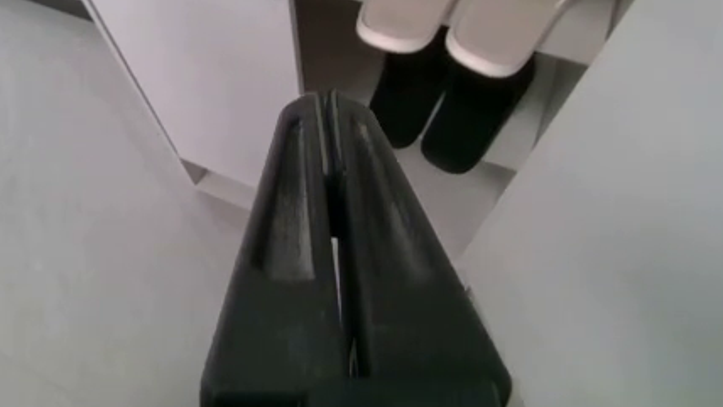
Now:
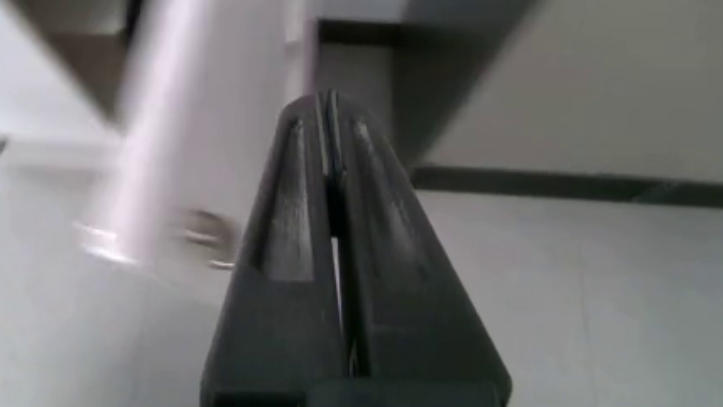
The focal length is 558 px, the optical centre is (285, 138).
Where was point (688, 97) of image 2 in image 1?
out of view
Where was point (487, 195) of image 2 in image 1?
hidden
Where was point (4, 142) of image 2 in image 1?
[204, 172]
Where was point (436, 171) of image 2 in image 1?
hidden
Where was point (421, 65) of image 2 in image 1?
hidden
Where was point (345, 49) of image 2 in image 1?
hidden
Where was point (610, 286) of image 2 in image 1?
out of view
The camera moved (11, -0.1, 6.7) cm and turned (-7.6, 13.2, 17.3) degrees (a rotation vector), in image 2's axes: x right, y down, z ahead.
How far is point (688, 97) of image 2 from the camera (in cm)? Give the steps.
Same point in image 1: out of view, so can't triangulate
Depth by eye: about 61.2 cm
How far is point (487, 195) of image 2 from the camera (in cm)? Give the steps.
Same point in image 1: hidden, so can't triangulate
Depth by eye: about 102.8 cm
